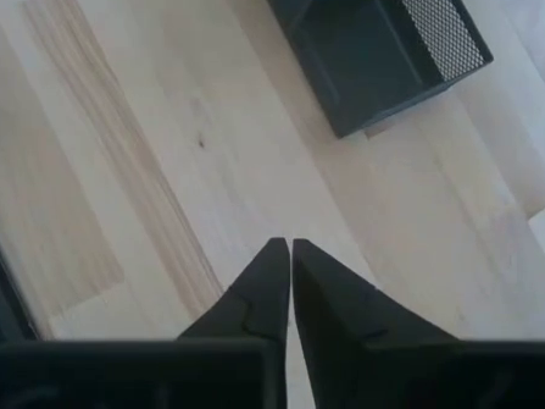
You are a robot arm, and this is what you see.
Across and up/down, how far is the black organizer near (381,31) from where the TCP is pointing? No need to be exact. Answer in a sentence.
Go 8 centimetres right and 6 centimetres up.
